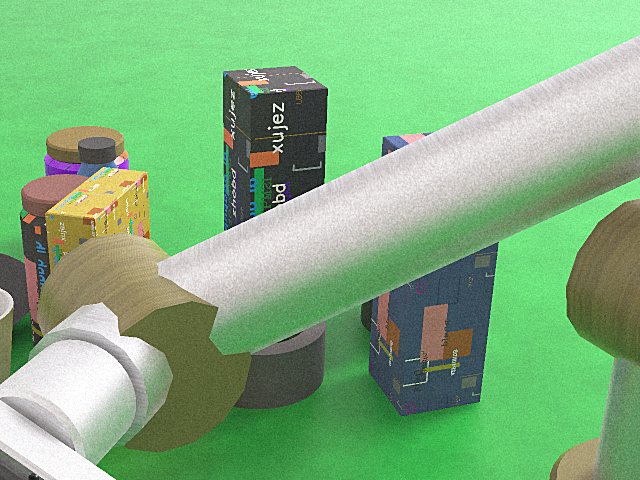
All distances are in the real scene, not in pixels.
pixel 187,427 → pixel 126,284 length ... 9.2cm
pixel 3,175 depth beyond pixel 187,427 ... 59.7cm
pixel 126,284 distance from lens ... 56.6cm
